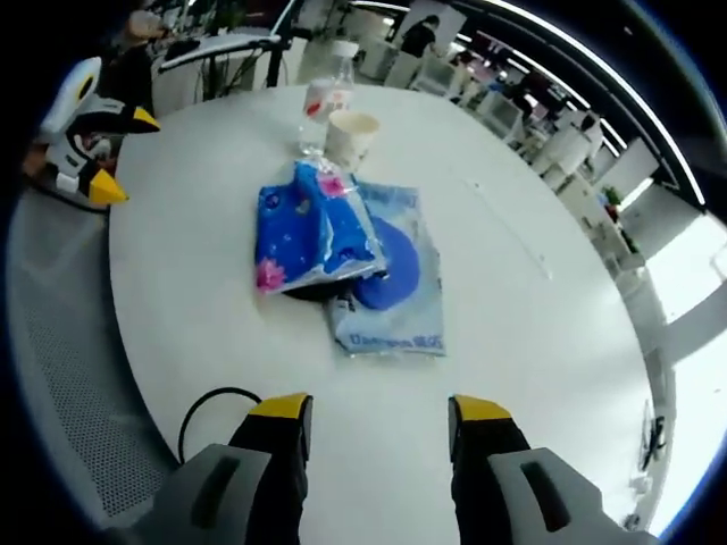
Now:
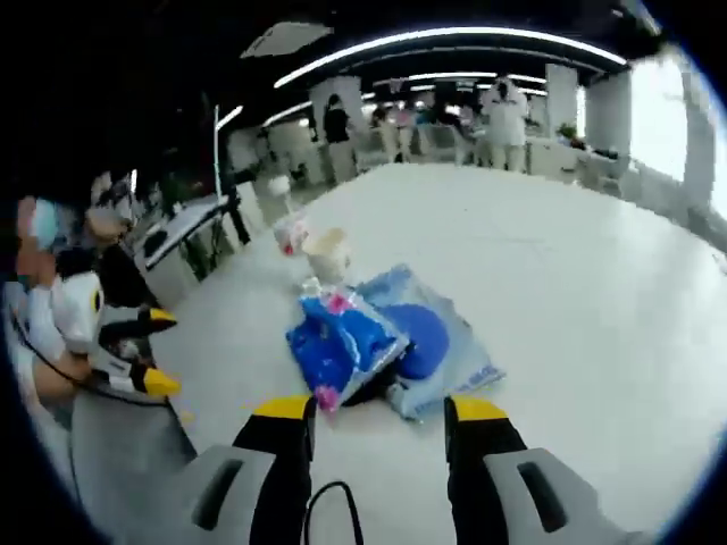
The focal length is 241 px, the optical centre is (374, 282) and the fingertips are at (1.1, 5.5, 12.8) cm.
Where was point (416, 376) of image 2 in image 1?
[366, 303]
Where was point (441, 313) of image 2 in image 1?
[422, 259]
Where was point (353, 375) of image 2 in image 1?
[313, 270]
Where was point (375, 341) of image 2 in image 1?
[350, 246]
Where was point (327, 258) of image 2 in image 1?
[348, 138]
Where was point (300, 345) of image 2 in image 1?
[270, 207]
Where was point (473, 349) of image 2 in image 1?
[433, 311]
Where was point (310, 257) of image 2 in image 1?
[332, 127]
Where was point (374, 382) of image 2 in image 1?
[325, 286]
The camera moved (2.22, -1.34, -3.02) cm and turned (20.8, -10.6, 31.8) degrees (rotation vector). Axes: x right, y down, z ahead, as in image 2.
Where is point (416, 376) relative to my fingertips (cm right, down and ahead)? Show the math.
Same point in image 1: (366, 303)
Lens distortion: small
Corrected for the turn = (366, 303) rotated by (-20.8, 10.6, -31.8) degrees = (450, 383)
Shift in x = 450 − 416 = 34 px
Pixels from centre = 450 − 374 = 76 px
Depth = (focal length × move right − pixels from centre × move ahead) / shift = (241 × 2.22 − 76 × (-3.02)) / 34 = (535.02 − (-229.52)) / 34 = 764.54 / 34 = 22.5 cm
Right of the camera ≈ 4.1 cm
Down from the camera ≈ 9.4 cm
Offset = (right, down, depth) − fingertips = (4.1, 9.4, 22.5) − (1.1, 5.5, 12.8) = (3.0, 3.9, 9.7) cm
Would closing now pinch that exact spot? no
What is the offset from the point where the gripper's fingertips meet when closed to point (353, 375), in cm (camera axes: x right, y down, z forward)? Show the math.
Same point in image 1: (313, 270)
Lens distortion: small
Corrected for the turn = (313, 270) rotated by (-20.8, 10.6, -31.8) degrees = (382, 379)
Shift in x = 382 − 353 = 29 px
Pixels from centre = 382 − 374 = 8 px
Depth = (focal length × move right − pixels from centre × move ahead) / shift = (241 × 2.22 − 8 × (-3.02)) / 29 = (535.02 − (-24.16)) / 29 = 559.18 / 29 = 19.3 cm
Right of the camera ≈ -1.8 cm
Down from the camera ≈ 7.9 cm
Offset = (right, down, depth) − fingertips = (-1.8, 7.9, 19.3) − (1.1, 5.5, 12.8) = (-2.9, 2.4, 6.5) cm
Would closing now pinch that exact spot? no
